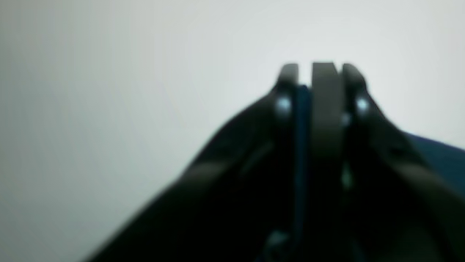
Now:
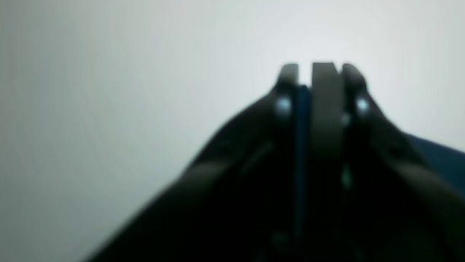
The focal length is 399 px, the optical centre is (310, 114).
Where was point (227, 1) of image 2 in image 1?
[220, 74]
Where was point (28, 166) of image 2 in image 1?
[14, 249]
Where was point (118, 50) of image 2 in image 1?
[109, 124]
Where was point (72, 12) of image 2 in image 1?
[65, 83]
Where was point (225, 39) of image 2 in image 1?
[216, 114]
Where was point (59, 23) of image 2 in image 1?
[52, 94]
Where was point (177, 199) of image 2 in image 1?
on the gripper
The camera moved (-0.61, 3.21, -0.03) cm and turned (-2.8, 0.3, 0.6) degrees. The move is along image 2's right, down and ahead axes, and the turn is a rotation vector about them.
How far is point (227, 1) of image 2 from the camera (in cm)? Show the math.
Match in image 1: (220, 74)
Lens distortion: small
Corrected for the turn = (220, 74) rotated by (2.8, -0.3, -0.6) degrees = (217, 55)
Disparity in y = 55 - 1 = 54 px
Pixels from centre = 55 - 114 = -59 px
Depth = (focal length * move down - pixels from centre * move ahead) / disparity = (399 * 3.21 - (-59) * (-0.03)) / 54 = (1280.79 - 1.77) / 54 = 1279.02 / 54 = 23.7 cm
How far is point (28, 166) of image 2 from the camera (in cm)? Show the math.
Match in image 1: (14, 249)
Lens distortion: small
Corrected for the turn = (14, 249) rotated by (2.8, -0.3, -0.6) degrees = (17, 231)
Disparity in y = 231 - 166 = 65 px
Pixels from centre = 231 - 114 = 117 px
Depth = (focal length * move down - pixels from centre * move ahead) / disparity = (399 * 3.21 - 117 * (-0.03)) / 65 = (1280.79 - (-3.51)) / 65 = 1284.3 / 65 = 19.8 cm
